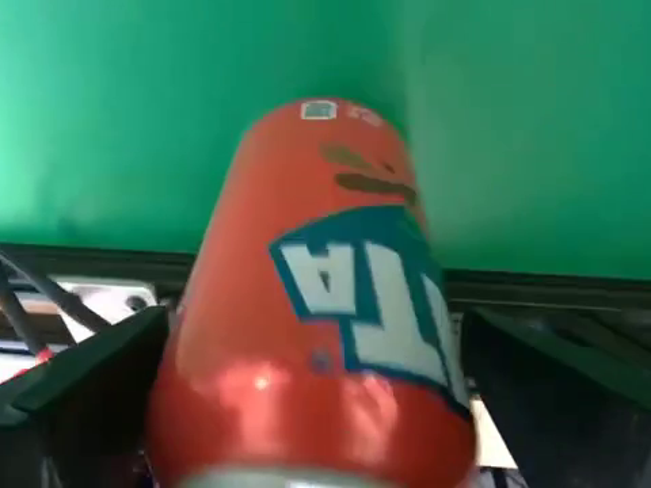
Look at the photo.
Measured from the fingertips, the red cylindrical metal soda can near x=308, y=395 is 0.049 m away.
